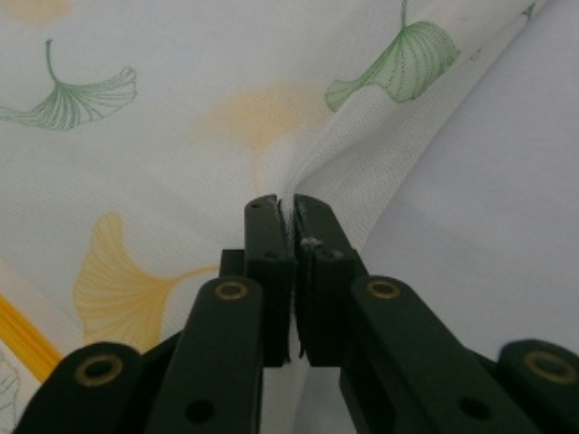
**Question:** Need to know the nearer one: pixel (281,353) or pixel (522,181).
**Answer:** pixel (281,353)

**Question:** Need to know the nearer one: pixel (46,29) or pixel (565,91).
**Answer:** pixel (565,91)

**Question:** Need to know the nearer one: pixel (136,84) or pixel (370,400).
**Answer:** pixel (370,400)

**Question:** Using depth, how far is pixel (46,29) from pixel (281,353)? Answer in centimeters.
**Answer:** 19 cm

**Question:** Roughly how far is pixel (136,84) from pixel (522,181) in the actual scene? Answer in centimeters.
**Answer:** 15 cm

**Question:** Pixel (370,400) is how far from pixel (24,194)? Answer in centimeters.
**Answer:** 15 cm

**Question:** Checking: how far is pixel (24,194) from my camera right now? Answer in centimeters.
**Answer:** 15 cm

